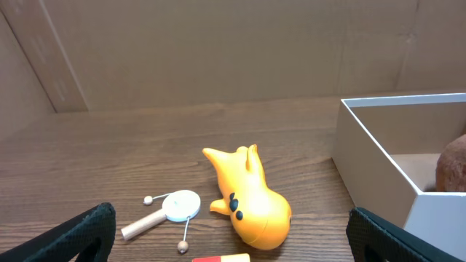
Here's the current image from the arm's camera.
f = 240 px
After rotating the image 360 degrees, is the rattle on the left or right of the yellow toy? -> left
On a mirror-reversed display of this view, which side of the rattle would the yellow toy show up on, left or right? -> left
